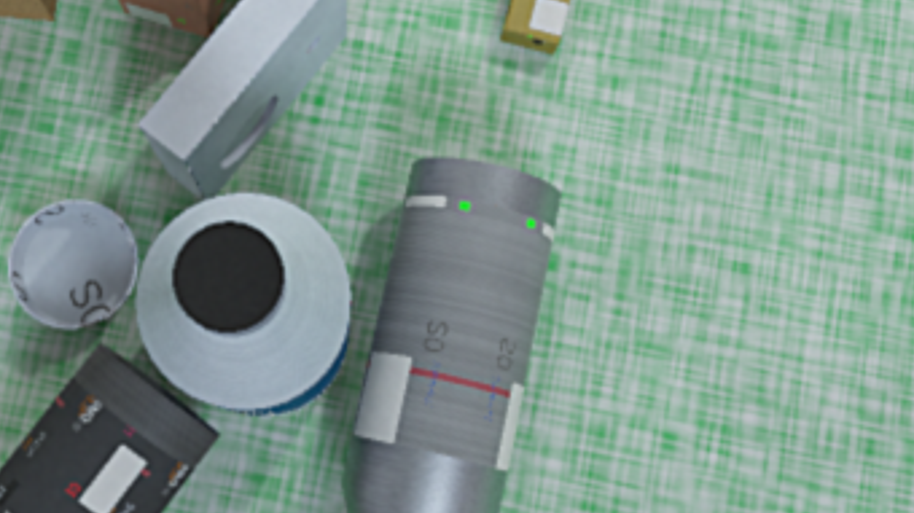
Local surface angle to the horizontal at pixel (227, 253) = 0 degrees
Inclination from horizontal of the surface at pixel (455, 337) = 2 degrees
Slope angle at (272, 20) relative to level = 1 degree
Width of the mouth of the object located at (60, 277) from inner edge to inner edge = 4.8 centimetres
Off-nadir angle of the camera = 10 degrees
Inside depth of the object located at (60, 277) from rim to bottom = 1.2 centimetres
